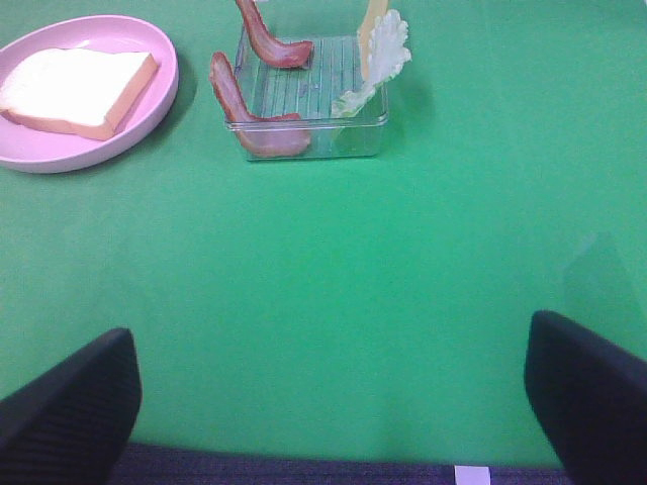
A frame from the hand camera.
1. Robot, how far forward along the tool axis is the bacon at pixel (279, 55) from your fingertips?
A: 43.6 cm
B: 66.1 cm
A
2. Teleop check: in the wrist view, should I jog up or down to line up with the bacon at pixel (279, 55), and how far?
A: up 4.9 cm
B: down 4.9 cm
A
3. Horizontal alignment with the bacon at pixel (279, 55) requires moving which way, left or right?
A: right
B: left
B
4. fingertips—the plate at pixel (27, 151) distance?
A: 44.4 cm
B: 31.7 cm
A
